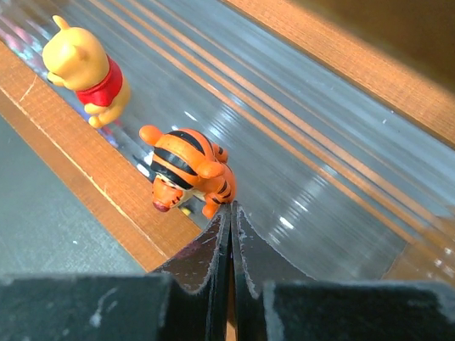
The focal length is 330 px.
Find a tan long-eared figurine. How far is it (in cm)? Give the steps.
Position in the image: (79, 64)
Opposite edges: (51, 37), (122, 112)
Span in the image = sqrt((122 - 51)^2 + (112 - 37)^2) = 103 px
True span ≈ 4.5 cm
Depth = focal length * true span / span in the image = 330 * 4.5 / 103 = 14.4 cm
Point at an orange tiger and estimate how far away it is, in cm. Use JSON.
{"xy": [190, 166], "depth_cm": 11.3}
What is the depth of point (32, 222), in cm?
32.5
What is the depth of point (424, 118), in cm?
15.2
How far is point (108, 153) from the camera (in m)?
0.163
